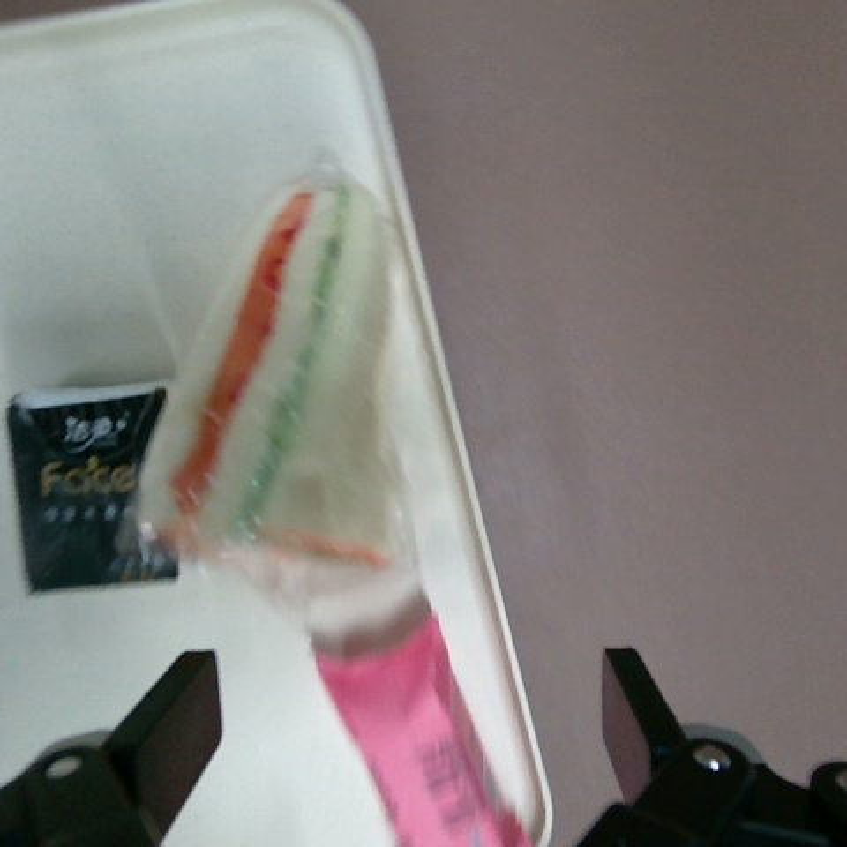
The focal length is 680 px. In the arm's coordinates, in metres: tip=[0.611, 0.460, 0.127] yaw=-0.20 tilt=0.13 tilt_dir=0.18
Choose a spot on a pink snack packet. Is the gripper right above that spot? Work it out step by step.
Pink snack packet: pixel (434, 750)
Spot straight below the gripper: (400, 530)
Gap right in the image ≈ 0.010 m
Gap up in the image ≈ -0.080 m
Image right, in the arm's axes = (cos(yaw), sin(yaw)) = (cos(-0.20), sin(-0.20)) = (0.980, -0.199)
Image up, in the arm's axes = (-sin(yaw), cos(yaw)) = (0.199, 0.980)
Move = gap right * image right + gap up * image up = 0.010 * (0.980, -0.199) + (-0.080) * (0.199, 0.980) = (-0.006, -0.080) m
Target = tip + move = (0.611, 0.460) + (-0.006, -0.080) = (0.605, 0.380) m
Distance to move = sqrt((-0.006)^2 + (-0.080)^2) = 0.080 m
Lined up (within 0.02 m)? 0.080 >= 0.02, so no
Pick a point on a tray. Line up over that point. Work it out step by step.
Tray: pixel (66, 212)
Spot straight below the gripper: (400, 530)
Gap right in the image ≈ -0.124 m
Gap up in the image ≈ 0.129 m
Image right, in the arm's axes = (cos(yaw), sin(yaw)) = (cos(-0.20), sin(-0.20)) = (0.980, -0.199)
Image up, in the arm's axes = (-sin(yaw), cos(yaw)) = (0.199, 0.980)
Move = gap right * image right + gap up * image up = -0.124 * (0.980, -0.199) + 0.129 * (0.199, 0.980) = (-0.096, 0.151) m
Target = tip + move = (0.611, 0.460) + (-0.096, 0.151) = (0.515, 0.611) m
Distance to move = sqrt((-0.096)^2 + 0.151^2) = 0.179 m
Lined up already (within 0.02 m)? 0.179 >= 0.02, so no
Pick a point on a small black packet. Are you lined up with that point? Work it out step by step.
Small black packet: pixel (85, 486)
Spot straight below the gripper: (400, 530)
Gap right in the image ≈ -0.113 m
Gap up in the image ≈ 0.027 m
Image right, in the arm's axes = (cos(yaw), sin(yaw)) = (cos(-0.20), sin(-0.20)) = (0.980, -0.199)
Image up, in the arm's axes = (-sin(yaw), cos(yaw)) = (0.199, 0.980)
Move = gap right * image right + gap up * image up = -0.113 * (0.980, -0.199) + 0.027 * (0.199, 0.980) = (-0.105, 0.049) m
Target = tip + move = (0.611, 0.460) + (-0.105, 0.049) = (0.506, 0.509) m
Distance to move = sqrt((-0.105)^2 + 0.049^2) = 0.116 m
Lined up (within 0.02 m)? 0.116 >= 0.02, so no
